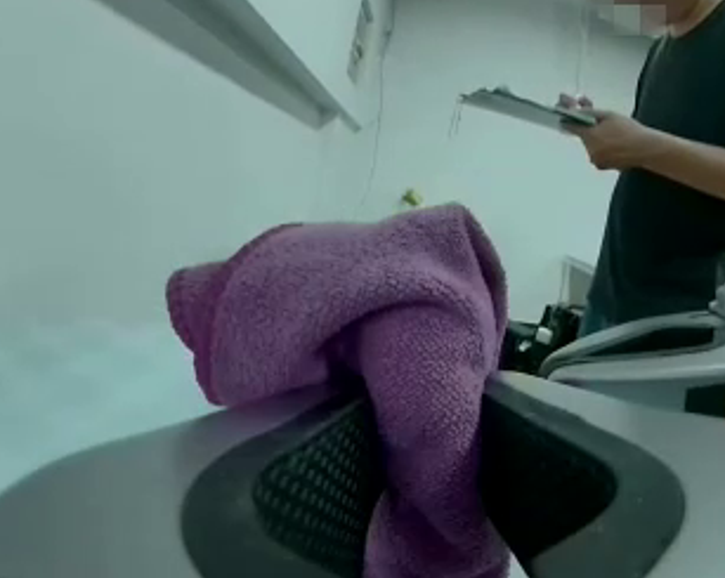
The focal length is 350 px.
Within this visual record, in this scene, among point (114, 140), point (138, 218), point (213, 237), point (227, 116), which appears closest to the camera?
point (114, 140)

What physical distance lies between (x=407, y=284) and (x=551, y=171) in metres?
2.951

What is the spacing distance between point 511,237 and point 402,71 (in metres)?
1.592

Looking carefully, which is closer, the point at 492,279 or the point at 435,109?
the point at 492,279

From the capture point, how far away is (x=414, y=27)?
2.325 metres

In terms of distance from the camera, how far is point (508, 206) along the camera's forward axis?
2.578 m

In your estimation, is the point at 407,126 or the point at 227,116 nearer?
the point at 227,116

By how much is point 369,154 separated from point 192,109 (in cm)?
184.5

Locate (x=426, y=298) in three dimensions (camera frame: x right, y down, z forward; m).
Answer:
(0.015, 0.003, 0.086)

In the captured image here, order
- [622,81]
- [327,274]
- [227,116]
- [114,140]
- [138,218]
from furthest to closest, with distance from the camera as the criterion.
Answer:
[622,81] > [227,116] > [138,218] > [114,140] > [327,274]

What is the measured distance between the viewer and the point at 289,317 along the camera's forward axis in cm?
9.0

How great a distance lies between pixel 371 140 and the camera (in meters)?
2.565

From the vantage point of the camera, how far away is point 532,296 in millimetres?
2724

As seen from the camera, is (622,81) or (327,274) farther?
(622,81)

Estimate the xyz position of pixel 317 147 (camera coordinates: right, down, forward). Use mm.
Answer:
(-301, -877, 2126)

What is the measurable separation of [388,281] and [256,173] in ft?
4.887

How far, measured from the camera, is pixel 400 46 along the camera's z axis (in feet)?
7.808

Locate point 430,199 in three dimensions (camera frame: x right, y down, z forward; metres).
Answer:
(0.520, -0.681, 2.634)

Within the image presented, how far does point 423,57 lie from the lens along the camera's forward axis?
2380 mm

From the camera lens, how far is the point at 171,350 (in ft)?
1.836

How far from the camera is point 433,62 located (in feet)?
7.807

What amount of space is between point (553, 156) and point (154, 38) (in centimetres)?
274.4

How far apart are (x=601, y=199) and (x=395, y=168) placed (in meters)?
1.738
